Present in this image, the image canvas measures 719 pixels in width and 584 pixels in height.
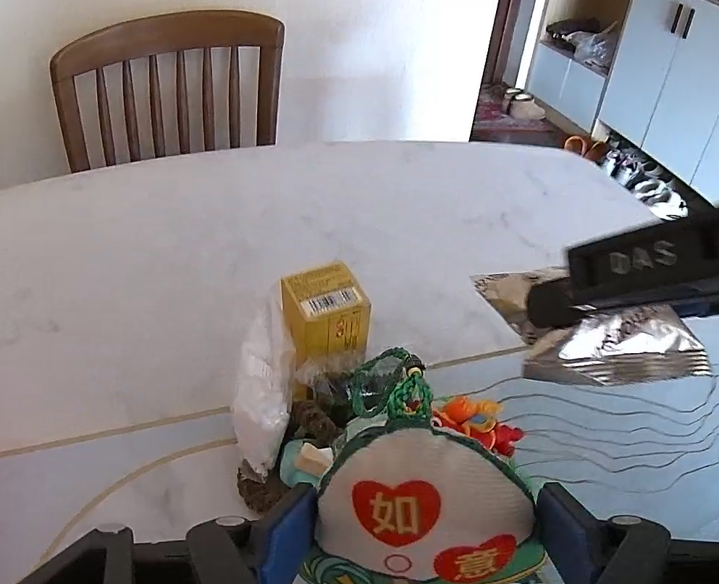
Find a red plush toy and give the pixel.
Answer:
(476, 422)

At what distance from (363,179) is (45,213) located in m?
0.279

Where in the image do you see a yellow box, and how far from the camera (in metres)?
(326,315), 0.228 metres

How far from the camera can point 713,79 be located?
1703 millimetres

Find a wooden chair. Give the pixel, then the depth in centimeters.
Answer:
[183, 32], 91.0 centimeters

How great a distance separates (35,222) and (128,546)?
0.403 m

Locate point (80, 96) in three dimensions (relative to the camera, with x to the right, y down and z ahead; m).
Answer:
(-0.544, -0.388, 0.902)

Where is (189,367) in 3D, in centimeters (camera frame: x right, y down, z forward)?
(-9.5, 4.0, 29.1)

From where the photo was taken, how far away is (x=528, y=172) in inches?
20.02

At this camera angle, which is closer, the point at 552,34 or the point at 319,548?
the point at 319,548

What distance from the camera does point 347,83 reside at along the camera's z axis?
1.184 m

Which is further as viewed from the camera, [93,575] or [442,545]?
[442,545]

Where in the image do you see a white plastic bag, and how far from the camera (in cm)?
[263,388], 23.0 cm

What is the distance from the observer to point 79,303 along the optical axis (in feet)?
1.071

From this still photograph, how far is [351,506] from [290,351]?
122 millimetres

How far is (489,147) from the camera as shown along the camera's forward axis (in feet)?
1.781

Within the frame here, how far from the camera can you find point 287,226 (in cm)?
40.1

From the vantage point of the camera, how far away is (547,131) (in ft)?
8.663

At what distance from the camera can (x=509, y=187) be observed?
18.83 inches

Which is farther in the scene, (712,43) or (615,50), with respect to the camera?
(615,50)

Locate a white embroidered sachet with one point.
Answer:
(426,483)

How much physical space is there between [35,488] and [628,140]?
8.835 feet

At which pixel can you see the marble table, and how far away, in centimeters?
[143,243], 37.8 centimeters
